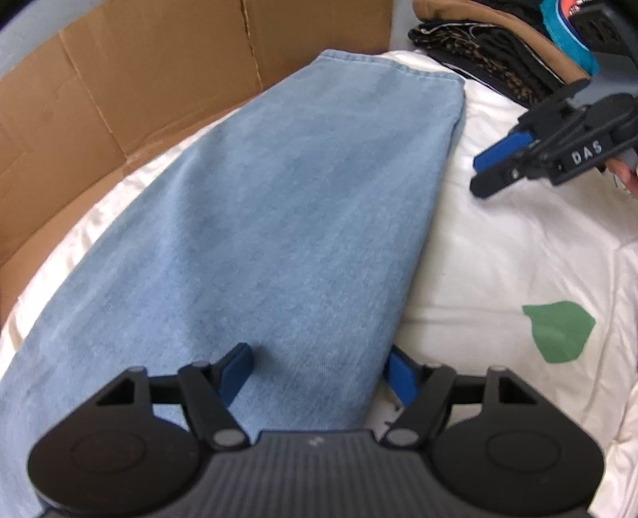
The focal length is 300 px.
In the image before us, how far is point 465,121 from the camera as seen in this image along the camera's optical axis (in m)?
0.253

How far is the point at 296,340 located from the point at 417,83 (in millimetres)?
305

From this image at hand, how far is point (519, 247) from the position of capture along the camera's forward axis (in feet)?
0.597

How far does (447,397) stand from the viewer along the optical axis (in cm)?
7.7

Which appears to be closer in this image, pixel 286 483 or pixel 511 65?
pixel 286 483

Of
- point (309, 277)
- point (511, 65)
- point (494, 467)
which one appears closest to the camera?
point (494, 467)

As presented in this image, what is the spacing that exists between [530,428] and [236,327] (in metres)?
0.142

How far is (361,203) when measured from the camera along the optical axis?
0.636 ft

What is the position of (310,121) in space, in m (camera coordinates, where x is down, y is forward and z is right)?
(-0.136, 0.240, -0.009)

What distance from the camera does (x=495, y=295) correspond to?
168mm

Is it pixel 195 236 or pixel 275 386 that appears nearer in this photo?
pixel 275 386

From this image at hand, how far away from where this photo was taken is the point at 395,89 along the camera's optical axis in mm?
266

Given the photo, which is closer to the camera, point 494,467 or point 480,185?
point 494,467

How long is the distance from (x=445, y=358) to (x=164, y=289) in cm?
17.3

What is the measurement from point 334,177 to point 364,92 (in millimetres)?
137

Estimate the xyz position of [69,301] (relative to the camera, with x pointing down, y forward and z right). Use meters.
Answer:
(0.021, 0.160, -0.186)

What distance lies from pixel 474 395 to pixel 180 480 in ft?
0.293

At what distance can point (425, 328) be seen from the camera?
0.532 ft

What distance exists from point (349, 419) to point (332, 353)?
0.111 feet

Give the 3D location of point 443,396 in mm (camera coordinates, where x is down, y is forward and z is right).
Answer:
(36, 75, 36)

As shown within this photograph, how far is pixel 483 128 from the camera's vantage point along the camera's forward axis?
0.819 feet

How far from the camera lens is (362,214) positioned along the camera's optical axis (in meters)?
0.188

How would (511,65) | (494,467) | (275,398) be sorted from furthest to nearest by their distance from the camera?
(511,65)
(275,398)
(494,467)
